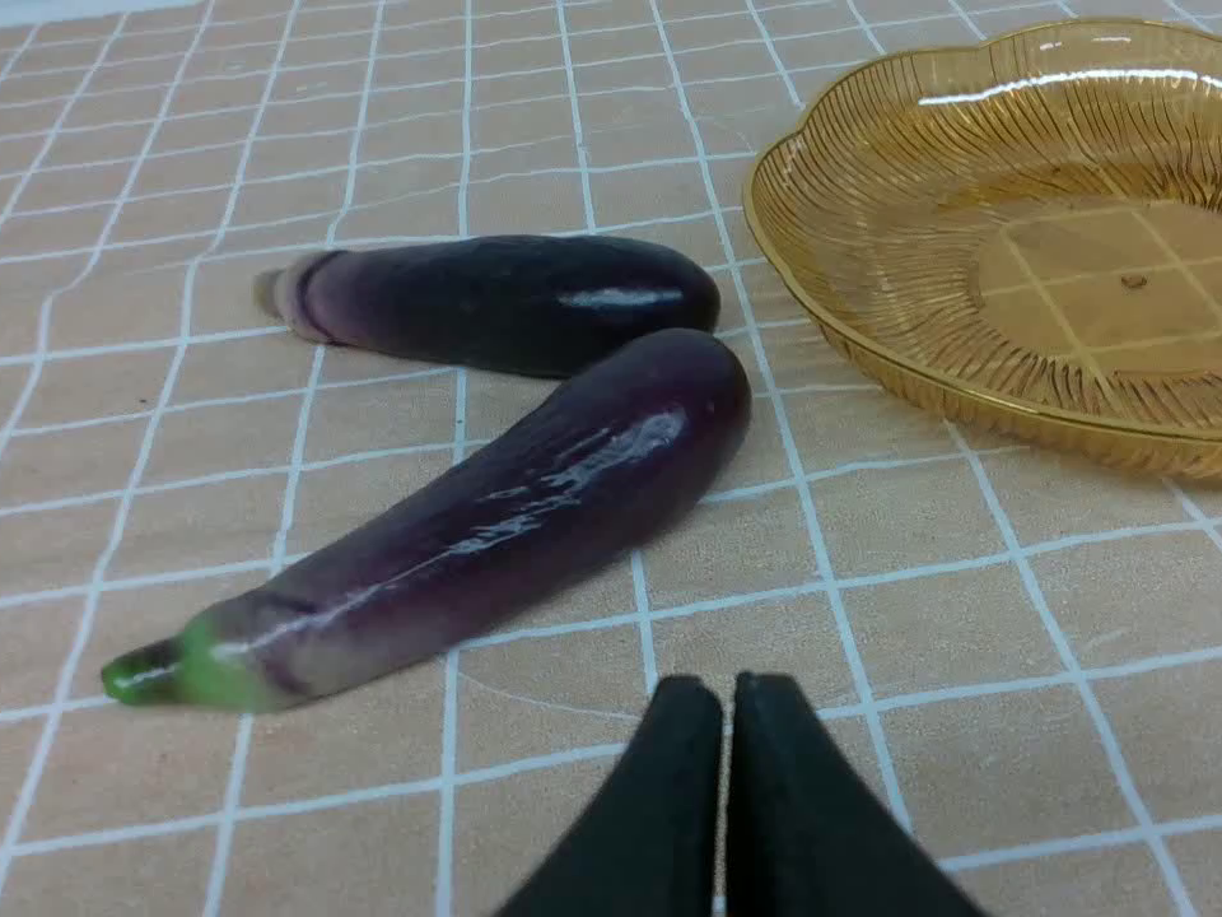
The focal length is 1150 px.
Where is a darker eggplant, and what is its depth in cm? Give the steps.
Location: (504, 303)
Edges: (487, 236), (487, 369)
Span in pixels = 369 − 236 = 133 px
Physical span ≈ 4.1 cm
Distance = focal length × physical span / span in pixels = 1150 × 4.1 / 133 = 35.5 cm
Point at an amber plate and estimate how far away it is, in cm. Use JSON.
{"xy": [1127, 227], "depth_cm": 40.1}
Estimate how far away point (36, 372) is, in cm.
37.7
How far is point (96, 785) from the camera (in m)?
0.257
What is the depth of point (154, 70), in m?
0.562
